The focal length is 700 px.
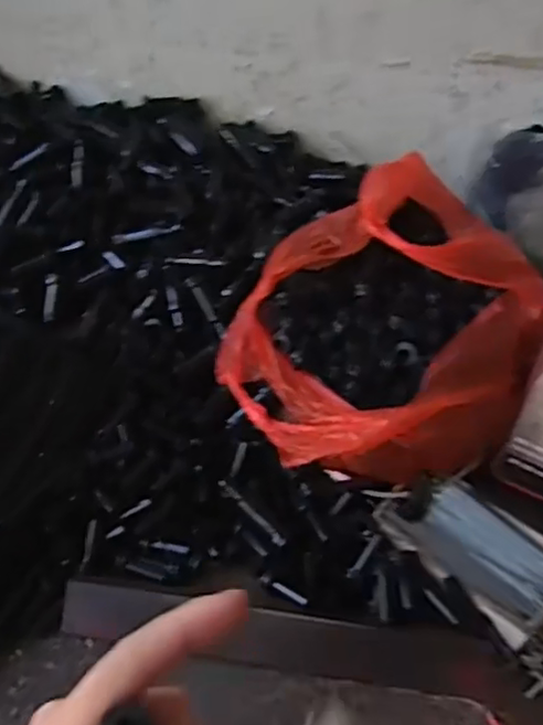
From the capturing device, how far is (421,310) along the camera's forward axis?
574 millimetres

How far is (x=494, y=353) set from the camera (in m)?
0.54

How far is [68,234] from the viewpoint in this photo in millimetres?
665

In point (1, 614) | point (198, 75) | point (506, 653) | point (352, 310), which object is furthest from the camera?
point (198, 75)

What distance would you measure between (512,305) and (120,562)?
35.1 centimetres

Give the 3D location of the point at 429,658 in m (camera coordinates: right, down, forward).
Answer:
(0.104, 0.199, 0.507)

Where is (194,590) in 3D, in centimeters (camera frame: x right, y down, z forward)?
(-5.7, 16.3, 51.1)

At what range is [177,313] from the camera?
0.62m

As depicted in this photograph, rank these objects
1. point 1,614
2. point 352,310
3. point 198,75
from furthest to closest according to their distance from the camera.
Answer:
point 198,75 > point 352,310 > point 1,614

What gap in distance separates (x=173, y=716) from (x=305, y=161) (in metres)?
0.67

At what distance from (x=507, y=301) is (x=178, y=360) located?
264 mm

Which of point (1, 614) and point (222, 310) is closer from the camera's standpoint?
point (1, 614)

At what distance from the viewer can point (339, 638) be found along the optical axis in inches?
19.55

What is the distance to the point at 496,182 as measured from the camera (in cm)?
72.7

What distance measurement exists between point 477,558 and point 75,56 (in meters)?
0.65

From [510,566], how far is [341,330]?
8.39 inches

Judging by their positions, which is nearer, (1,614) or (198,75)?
(1,614)

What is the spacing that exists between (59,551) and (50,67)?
549 mm

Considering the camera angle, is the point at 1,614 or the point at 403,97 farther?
the point at 403,97

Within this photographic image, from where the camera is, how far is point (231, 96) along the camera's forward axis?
77.7cm

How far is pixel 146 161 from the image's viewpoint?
717 millimetres

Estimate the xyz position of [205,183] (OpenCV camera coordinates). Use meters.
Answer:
(-0.070, -0.188, 0.712)

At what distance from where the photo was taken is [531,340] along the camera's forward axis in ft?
1.81
